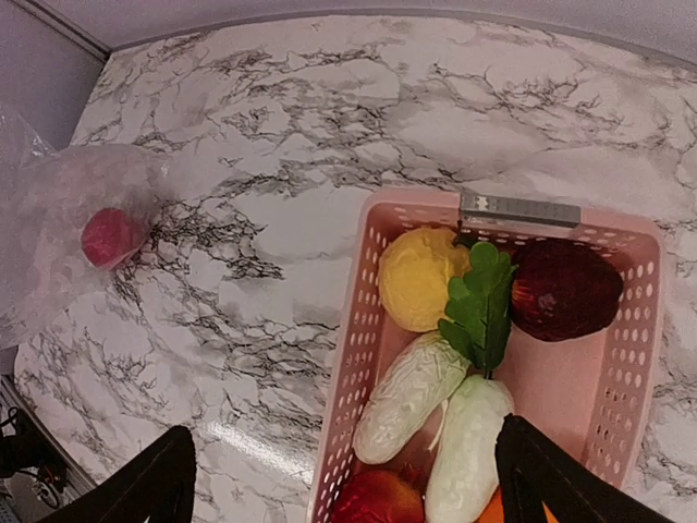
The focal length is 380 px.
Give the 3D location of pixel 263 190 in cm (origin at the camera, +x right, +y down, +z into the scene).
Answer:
(-7.9, -7.1, 38.2)

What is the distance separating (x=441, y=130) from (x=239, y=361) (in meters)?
0.297

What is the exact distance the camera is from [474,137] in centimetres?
31.6

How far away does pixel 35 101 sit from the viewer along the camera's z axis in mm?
524

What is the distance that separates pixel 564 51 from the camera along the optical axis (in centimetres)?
29.7

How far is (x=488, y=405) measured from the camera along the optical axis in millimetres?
227

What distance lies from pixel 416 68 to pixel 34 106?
2.324 feet

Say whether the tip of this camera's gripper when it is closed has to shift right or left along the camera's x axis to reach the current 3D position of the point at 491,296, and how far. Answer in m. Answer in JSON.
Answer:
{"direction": "right", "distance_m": 0.099}

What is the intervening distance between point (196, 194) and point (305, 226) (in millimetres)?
153

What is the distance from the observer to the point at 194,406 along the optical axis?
1.199 feet

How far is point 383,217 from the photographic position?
0.855 ft

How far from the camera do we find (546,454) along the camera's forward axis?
0.228 ft

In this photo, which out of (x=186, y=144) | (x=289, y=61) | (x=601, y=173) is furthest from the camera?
(x=186, y=144)

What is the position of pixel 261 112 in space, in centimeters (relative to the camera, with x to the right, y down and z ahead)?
(-8.9, -16.7, 40.4)

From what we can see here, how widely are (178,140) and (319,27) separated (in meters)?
0.231

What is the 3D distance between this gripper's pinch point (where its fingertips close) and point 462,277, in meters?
0.159

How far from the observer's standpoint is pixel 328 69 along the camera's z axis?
1.262 ft

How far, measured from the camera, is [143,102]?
19.56 inches

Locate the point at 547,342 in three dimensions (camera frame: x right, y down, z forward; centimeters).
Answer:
(15.1, 6.1, 24.0)

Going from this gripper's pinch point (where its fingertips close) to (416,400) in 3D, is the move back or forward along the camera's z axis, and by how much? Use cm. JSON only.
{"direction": "forward", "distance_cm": 15.1}

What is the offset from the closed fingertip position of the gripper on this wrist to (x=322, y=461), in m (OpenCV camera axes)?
(-0.012, 0.084, 0.133)

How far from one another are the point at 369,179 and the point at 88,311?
43.3cm

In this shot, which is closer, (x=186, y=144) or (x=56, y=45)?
(x=186, y=144)

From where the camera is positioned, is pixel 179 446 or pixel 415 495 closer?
pixel 179 446

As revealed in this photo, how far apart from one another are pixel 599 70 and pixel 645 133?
8.0 centimetres

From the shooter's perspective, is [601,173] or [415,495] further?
[601,173]

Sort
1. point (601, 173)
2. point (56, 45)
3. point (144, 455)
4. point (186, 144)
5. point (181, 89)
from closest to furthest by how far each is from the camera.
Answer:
1. point (144, 455)
2. point (601, 173)
3. point (186, 144)
4. point (181, 89)
5. point (56, 45)
